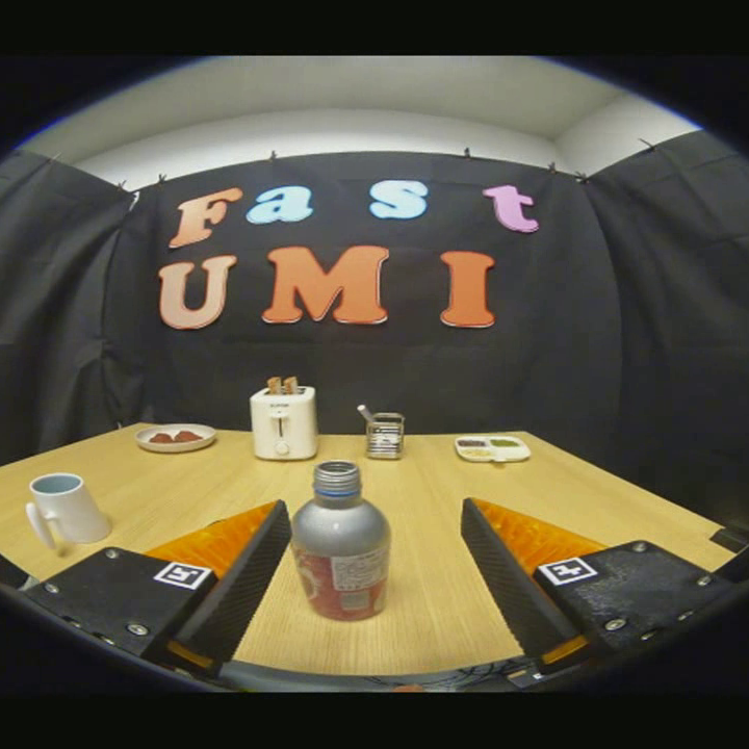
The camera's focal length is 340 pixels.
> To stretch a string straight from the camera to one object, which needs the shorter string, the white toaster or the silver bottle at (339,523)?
The silver bottle.
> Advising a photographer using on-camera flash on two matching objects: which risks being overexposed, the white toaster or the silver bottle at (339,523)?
The silver bottle.
